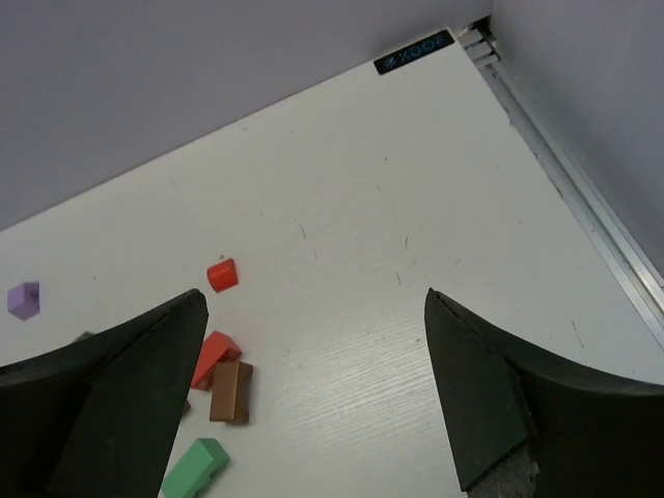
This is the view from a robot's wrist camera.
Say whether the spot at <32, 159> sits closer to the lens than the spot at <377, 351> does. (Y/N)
N
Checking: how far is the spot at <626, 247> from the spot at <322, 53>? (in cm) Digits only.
43.8
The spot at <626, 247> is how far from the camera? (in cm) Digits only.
39.7
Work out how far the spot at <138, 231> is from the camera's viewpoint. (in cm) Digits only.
58.4
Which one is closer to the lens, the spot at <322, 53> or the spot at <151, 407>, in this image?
spot at <151, 407>
